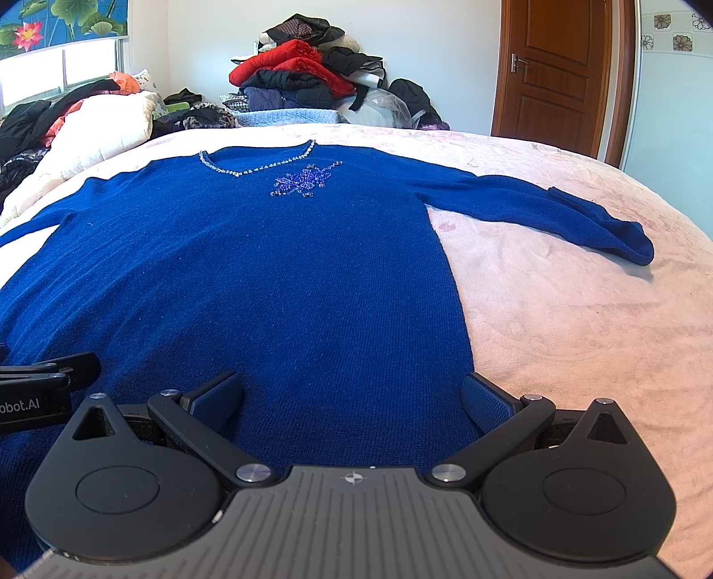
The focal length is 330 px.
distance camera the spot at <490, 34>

Approximately 62.8in

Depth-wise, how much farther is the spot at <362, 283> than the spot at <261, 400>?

Approximately 2.6in

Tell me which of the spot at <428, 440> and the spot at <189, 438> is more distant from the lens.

The spot at <428, 440>

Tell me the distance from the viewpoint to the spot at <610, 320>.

Approximately 7.1in

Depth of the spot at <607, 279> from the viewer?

Approximately 8.6in

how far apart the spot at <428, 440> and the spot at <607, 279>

Approximately 8.6in

